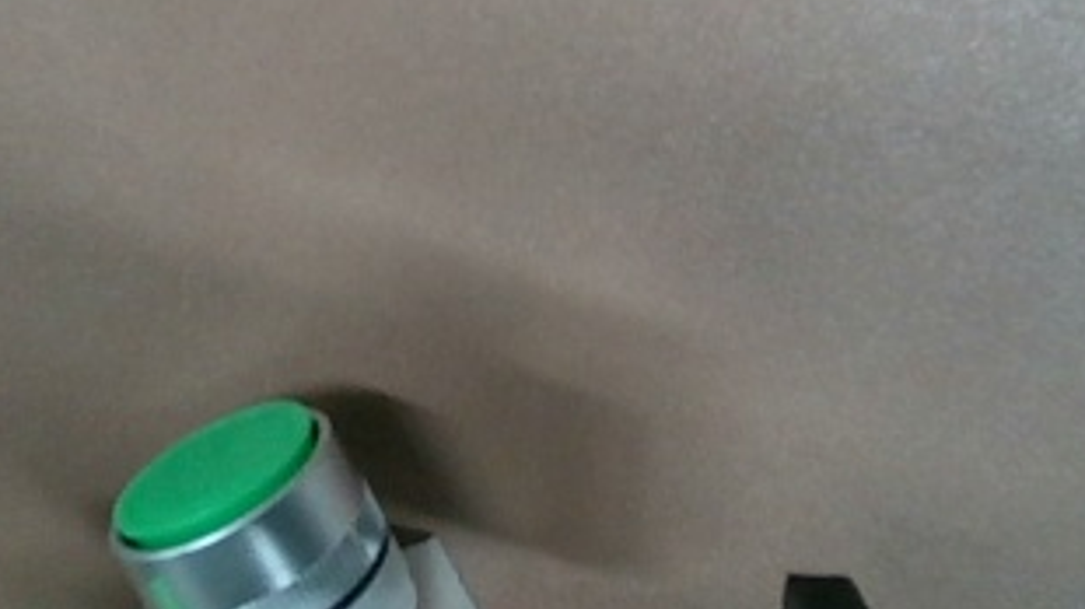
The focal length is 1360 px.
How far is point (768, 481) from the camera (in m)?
0.170
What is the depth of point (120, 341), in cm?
16.3
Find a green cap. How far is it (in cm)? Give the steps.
Location: (236, 460)
Opposite edges: (119, 534), (314, 417)
Span in pixels = √((314 − 119)² + (534 − 417)²) = 227 px
Actual span ≈ 2.4 cm
Depth = focal length × actual span ÷ span in pixels = 1360 × 2.4 ÷ 227 = 14.4 cm
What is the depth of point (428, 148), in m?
0.158
